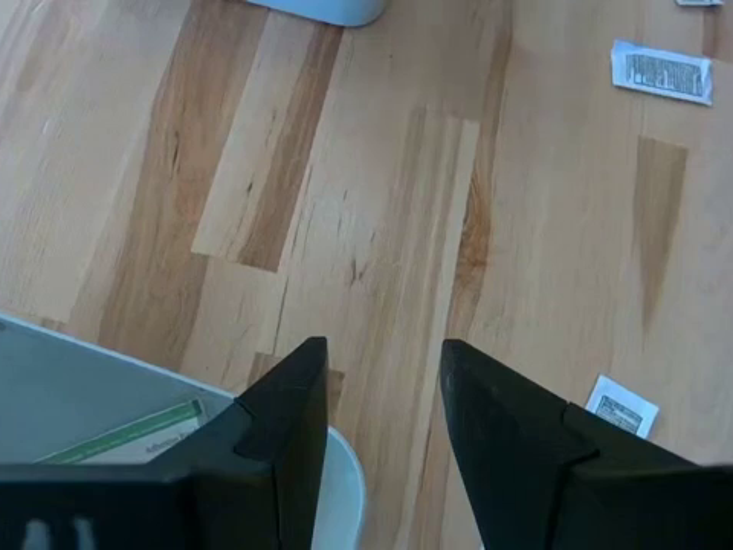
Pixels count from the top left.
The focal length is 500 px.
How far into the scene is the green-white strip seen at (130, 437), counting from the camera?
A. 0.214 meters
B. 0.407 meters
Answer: A
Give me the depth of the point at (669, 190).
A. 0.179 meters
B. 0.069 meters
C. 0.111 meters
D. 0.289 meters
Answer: D
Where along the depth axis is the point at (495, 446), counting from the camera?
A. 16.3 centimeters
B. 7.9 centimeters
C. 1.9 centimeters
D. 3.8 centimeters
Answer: B
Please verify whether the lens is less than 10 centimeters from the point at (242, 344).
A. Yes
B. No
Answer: B
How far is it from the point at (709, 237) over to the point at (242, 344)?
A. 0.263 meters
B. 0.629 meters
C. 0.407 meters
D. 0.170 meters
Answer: A
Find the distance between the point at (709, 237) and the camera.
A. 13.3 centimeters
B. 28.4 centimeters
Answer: B
